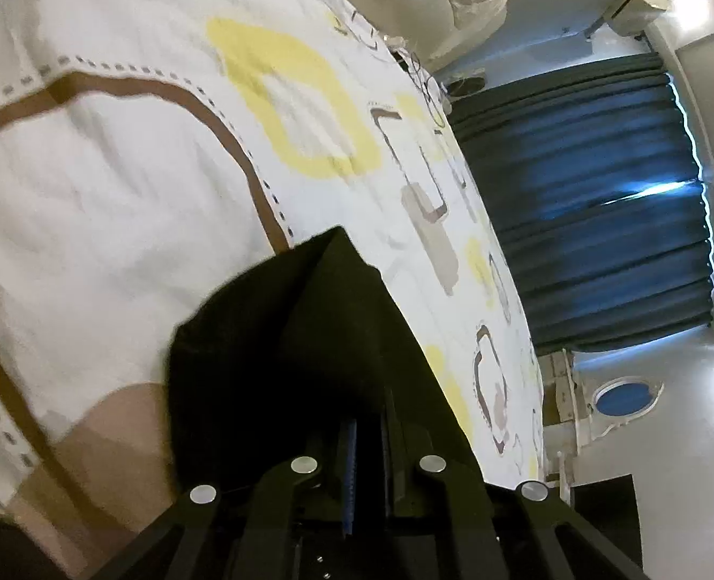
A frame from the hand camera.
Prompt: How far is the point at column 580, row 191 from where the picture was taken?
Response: Somewhere near 2426 mm.

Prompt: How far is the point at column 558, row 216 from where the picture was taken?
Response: Somewhere near 2603 mm.

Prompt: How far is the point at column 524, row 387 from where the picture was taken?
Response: Somewhere near 1053 mm.

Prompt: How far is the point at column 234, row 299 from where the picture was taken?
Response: Somewhere near 153 mm.

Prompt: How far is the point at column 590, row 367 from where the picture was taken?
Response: Somewhere near 2937 mm.

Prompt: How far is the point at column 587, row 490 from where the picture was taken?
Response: Somewhere near 1612 mm.

